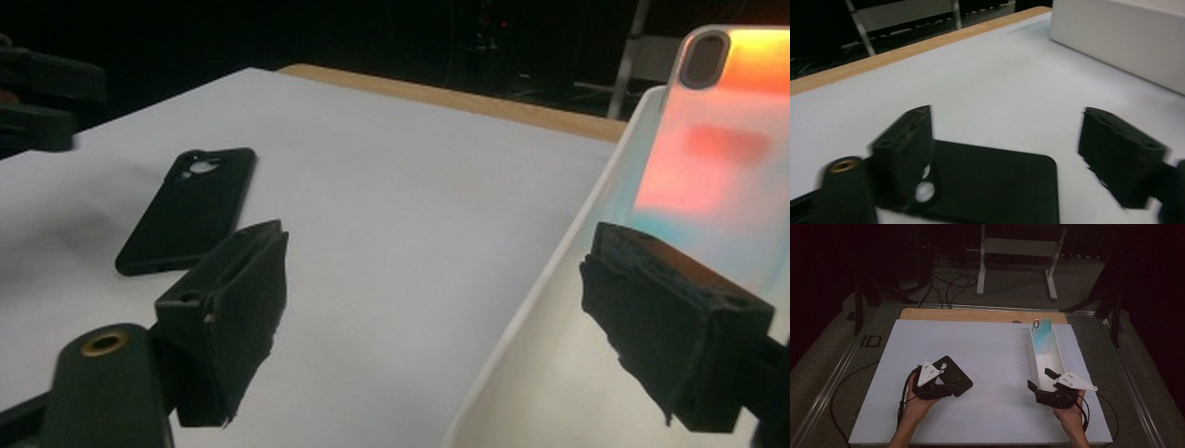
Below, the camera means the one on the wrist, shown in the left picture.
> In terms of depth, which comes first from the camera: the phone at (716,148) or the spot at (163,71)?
the phone at (716,148)
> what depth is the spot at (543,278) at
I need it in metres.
0.133 m
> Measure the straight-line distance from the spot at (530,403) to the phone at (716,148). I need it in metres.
0.185 m
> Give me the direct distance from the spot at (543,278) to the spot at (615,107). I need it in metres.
1.700 m
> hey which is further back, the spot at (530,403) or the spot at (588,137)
the spot at (588,137)
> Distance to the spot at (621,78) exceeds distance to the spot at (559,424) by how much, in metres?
1.294 m
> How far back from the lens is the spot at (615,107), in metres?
1.555 m
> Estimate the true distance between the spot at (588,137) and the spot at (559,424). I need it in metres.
0.299 m
